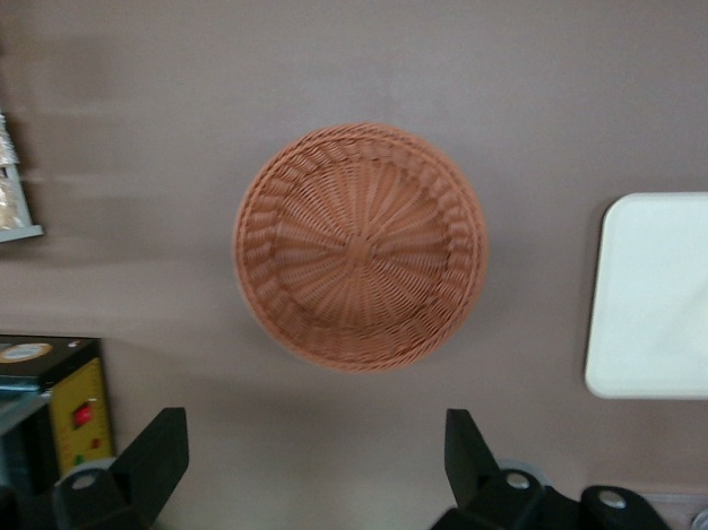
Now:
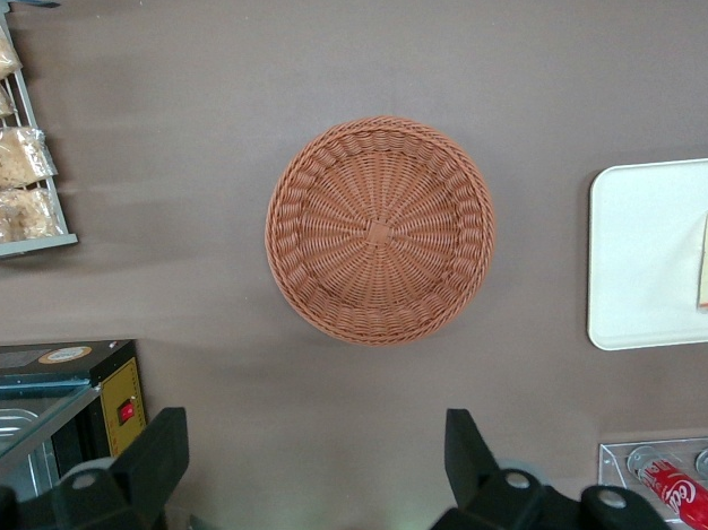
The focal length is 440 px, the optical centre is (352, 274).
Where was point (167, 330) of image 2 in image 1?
[133, 332]
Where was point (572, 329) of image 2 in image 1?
[569, 368]
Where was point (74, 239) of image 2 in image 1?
[38, 231]
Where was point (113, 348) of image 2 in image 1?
[74, 348]
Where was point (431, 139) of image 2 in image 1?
[421, 153]
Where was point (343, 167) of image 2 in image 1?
[324, 175]
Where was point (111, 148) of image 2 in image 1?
[79, 136]
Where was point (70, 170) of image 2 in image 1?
[35, 157]
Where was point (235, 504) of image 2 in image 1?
[197, 512]
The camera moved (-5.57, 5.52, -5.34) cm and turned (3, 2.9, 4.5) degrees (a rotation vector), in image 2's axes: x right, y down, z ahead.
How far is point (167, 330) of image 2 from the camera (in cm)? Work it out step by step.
Same point in image 1: (133, 332)
Lens distortion: small
Without the rotation = (133, 332) rotated by (-3, -2.9, -4.5) degrees = (109, 376)
Shift in x = 109 - 167 = -58 px
Pixels from centre = 109 - 352 = -243 px
Depth = (focal length × move right - pixels from centre × move ahead) / shift = (440 × (-5.57) - (-243) × (-5.34)) / (-58) = (-2450.8 - 1297.62) / (-58) = -3748.42 / (-58) = 64.6 cm
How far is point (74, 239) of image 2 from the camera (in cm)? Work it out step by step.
Same point in image 1: (38, 231)
Lens distortion: small
Without the rotation = (38, 231) rotated by (-3, -2.9, -4.5) degrees = (2, 279)
Shift in x = 2 - 74 = -72 px
Pixels from centre = 2 - 352 = -350 px
Depth = (focal length × move right - pixels from centre × move ahead) / shift = (440 × (-5.57) - (-350) × (-5.34)) / (-72) = (-2450.8 - 1869) / (-72) = -4319.8 / (-72) = 60.0 cm
